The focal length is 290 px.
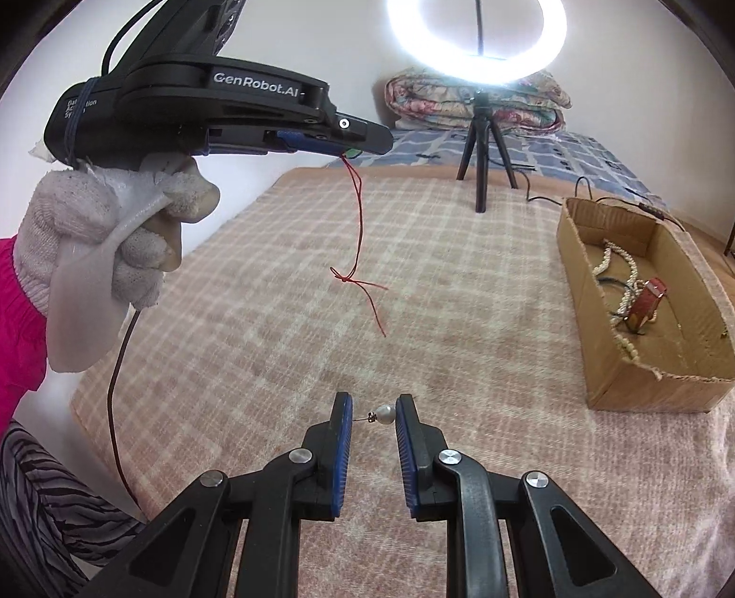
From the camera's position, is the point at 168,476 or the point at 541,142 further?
the point at 541,142

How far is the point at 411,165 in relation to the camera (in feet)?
2.179

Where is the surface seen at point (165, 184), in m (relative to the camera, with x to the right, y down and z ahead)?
(-0.090, -0.054, 0.101)

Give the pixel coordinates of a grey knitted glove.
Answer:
(76, 204)

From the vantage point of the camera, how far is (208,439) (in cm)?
21.1

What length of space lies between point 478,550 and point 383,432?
0.548ft

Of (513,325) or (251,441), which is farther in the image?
(513,325)

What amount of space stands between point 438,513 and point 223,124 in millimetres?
168

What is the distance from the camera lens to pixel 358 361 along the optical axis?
0.249m

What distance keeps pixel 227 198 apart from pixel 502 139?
0.558 metres

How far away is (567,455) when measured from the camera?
148 millimetres

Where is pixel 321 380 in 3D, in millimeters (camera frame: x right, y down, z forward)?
(-39, 70, 241)

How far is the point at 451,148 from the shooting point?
75.6 cm

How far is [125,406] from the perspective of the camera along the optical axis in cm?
25.1

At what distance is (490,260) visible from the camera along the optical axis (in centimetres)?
32.0

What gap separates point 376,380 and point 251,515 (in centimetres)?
18.6

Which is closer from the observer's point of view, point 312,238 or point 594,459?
point 594,459

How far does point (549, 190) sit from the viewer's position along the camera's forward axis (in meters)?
0.454
